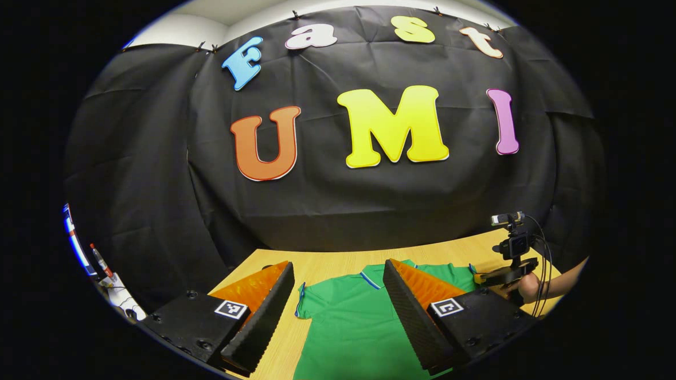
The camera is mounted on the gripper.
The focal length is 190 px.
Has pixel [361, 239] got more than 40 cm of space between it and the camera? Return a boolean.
True
